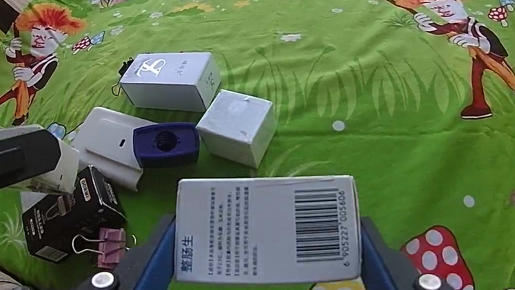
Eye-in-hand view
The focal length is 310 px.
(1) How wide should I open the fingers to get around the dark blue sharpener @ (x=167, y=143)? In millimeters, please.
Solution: 33 mm
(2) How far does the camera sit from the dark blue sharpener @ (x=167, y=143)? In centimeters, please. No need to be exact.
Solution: 22 cm
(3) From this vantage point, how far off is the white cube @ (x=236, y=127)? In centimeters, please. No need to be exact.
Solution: 21 cm
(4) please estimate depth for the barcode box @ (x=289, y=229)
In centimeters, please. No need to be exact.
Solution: 10 cm
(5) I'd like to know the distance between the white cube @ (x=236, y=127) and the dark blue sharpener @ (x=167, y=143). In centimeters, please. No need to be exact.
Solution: 5 cm
